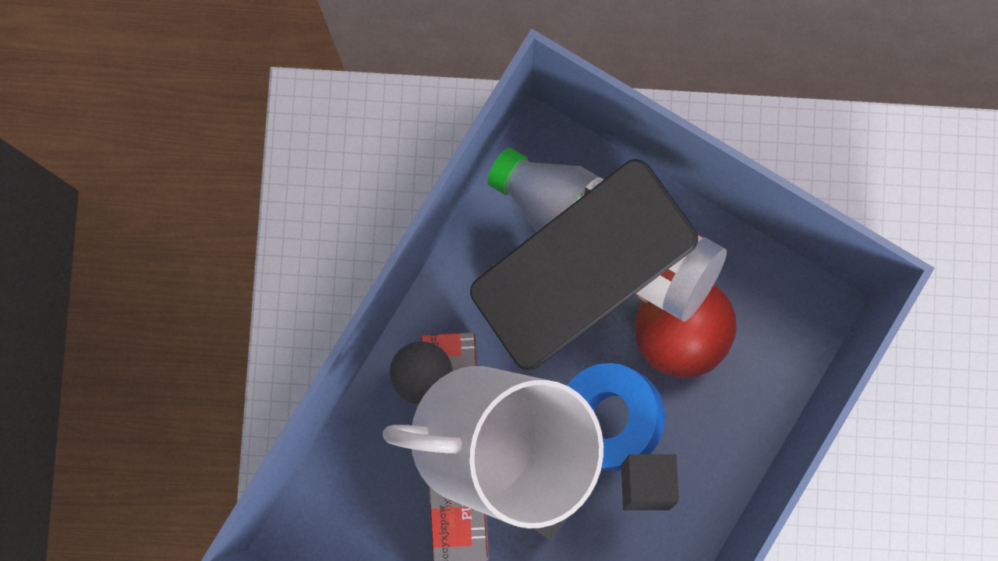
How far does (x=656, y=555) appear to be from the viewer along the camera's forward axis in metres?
1.256

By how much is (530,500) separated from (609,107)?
0.896 ft

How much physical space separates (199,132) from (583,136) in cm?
87.9

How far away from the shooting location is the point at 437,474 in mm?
1099

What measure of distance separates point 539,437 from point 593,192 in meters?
0.166

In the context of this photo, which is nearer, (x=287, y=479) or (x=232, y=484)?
(x=287, y=479)

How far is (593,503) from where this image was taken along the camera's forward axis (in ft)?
4.133

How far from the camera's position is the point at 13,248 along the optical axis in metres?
1.801

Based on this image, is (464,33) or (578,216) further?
(464,33)

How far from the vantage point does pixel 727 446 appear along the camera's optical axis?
1.264 meters

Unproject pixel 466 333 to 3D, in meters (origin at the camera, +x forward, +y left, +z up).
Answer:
(1.175, 0.022, -0.036)

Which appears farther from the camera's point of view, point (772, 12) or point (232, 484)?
point (232, 484)

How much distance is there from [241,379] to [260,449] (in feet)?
2.533

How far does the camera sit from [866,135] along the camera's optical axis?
1.292 metres

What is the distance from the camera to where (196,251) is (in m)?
2.046

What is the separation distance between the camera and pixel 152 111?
206.4 cm

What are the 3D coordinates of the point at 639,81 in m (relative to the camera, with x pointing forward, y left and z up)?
(1.900, -0.153, 0.217)
